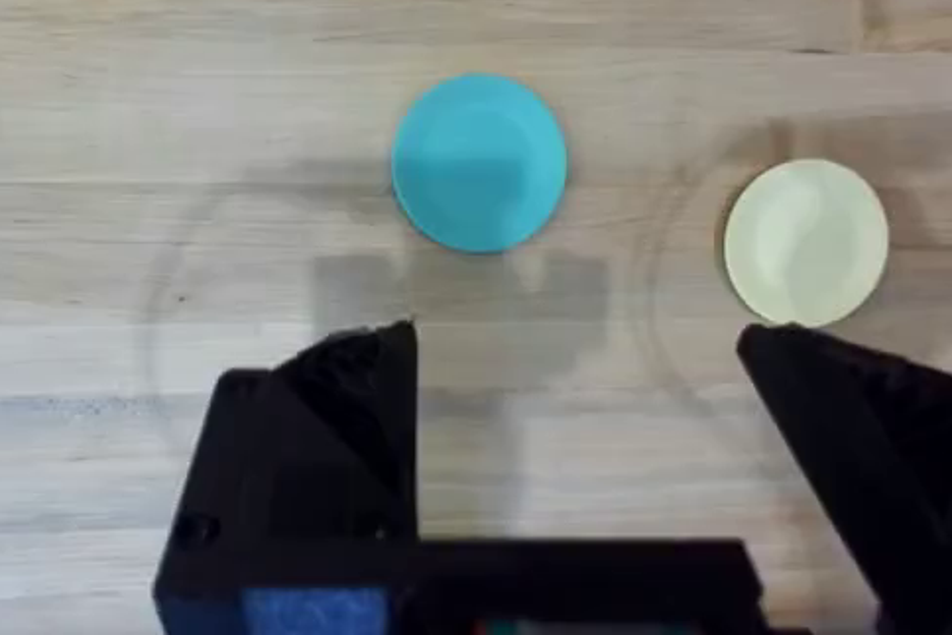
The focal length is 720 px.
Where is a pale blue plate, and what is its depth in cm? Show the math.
Pixel: (476, 150)
Opposite edges: (478, 75), (478, 252)
Size in pixels = 252 - 75 = 177 px
Real size ≈ 11.5 cm
Depth = focal length · real size / size in pixels = 720 · 11.5 / 177 = 46.8 cm
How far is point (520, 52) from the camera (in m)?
0.474
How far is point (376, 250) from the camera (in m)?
0.477
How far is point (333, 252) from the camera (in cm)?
47.6
